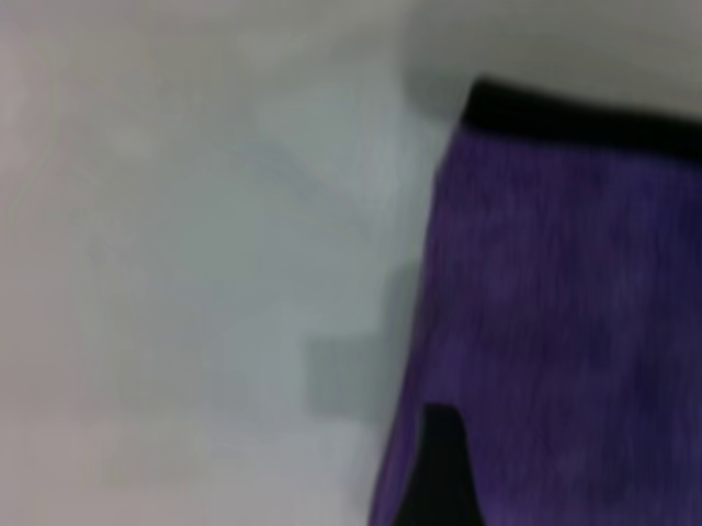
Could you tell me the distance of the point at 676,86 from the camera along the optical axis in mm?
160

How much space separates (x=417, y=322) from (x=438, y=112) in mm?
54

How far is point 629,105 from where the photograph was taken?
162 mm

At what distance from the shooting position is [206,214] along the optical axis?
177mm

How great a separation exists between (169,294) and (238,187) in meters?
0.04

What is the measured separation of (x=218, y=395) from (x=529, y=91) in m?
0.11

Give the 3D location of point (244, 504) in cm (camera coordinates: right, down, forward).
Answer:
(-2.9, 6.7, 19.1)

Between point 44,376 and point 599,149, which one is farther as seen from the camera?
point 44,376

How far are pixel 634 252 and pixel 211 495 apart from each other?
0.13m

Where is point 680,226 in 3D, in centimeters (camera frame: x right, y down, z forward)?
(7.9, -1.0, 16.0)

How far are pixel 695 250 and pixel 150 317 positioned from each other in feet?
0.46

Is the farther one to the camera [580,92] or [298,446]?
[298,446]

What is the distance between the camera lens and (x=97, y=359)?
0.614 feet

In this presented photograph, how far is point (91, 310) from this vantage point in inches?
7.27

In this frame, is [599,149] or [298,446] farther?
[298,446]

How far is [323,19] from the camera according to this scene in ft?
0.54

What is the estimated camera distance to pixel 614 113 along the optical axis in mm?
160

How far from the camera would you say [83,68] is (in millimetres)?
173

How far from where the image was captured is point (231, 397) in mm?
185

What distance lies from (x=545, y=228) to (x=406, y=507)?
9.2 centimetres

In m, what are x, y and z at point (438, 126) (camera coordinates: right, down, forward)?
(0.023, -0.036, 0.167)
